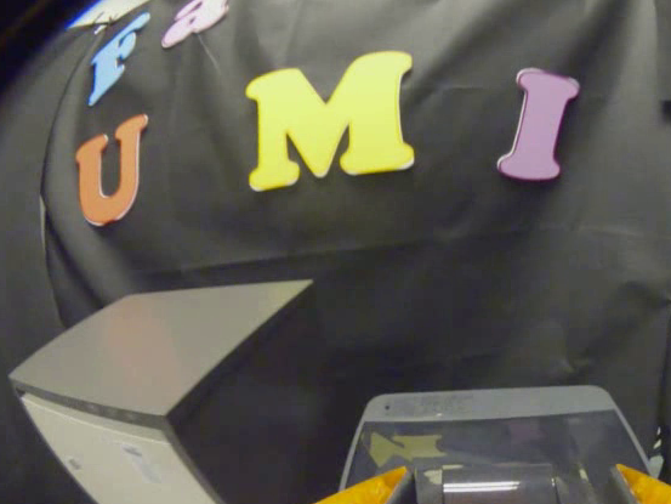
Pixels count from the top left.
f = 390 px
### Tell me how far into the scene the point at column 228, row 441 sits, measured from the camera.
29.0 cm

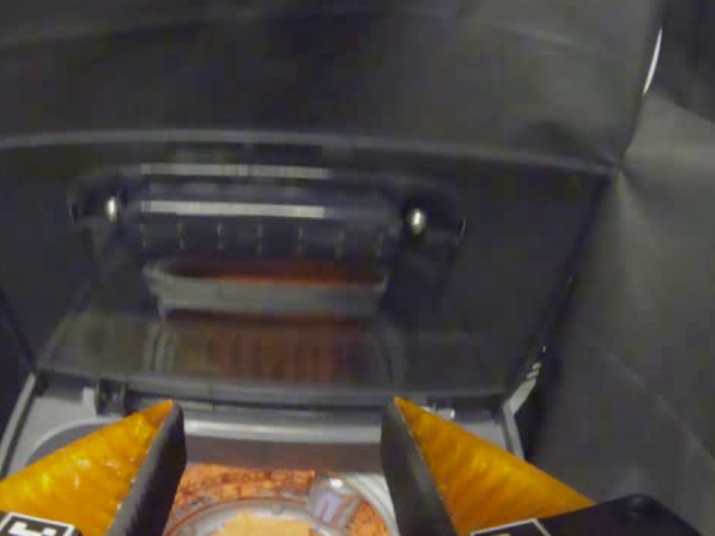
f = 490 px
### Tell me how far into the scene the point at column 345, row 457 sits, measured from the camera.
31.7 cm

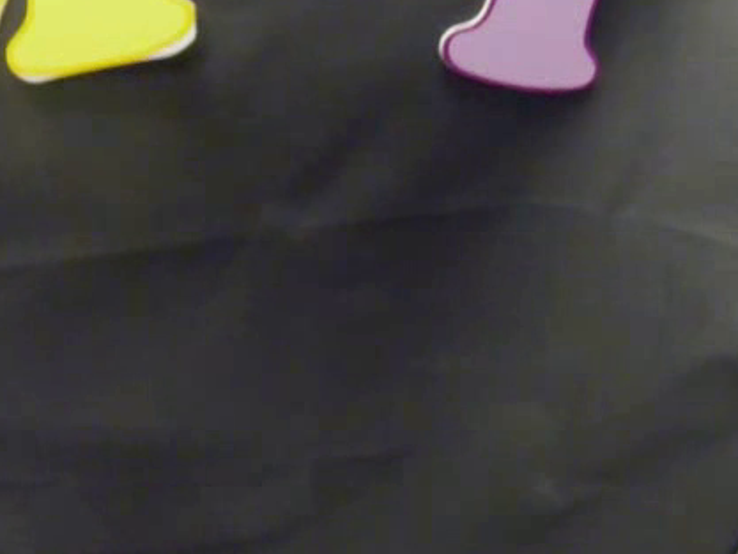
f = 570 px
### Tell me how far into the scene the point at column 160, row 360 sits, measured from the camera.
50.0 cm

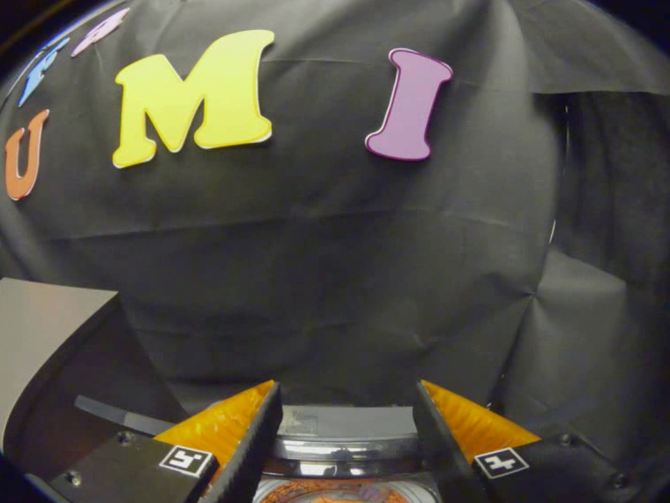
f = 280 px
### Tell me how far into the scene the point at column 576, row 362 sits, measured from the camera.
37.6 cm

